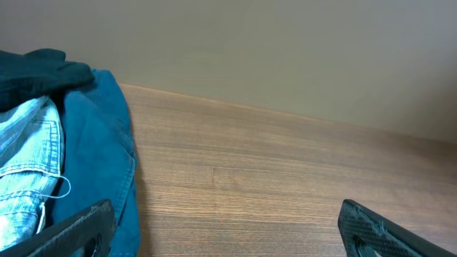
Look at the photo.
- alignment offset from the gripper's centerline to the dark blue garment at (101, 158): left: 5.8 in / down: 2.9 in
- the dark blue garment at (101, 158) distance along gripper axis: 6.0 in
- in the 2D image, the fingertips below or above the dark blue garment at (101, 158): below
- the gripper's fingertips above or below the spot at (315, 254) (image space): above
